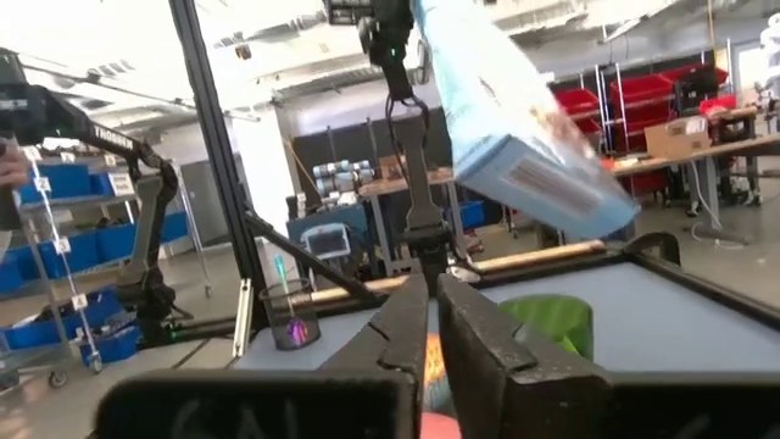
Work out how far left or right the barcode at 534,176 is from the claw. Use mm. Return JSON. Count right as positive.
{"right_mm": 105}
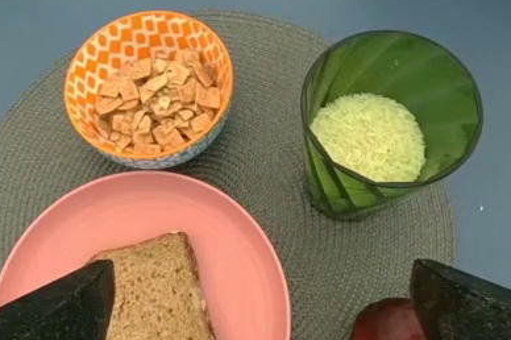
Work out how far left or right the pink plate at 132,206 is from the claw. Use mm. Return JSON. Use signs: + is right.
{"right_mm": -75}
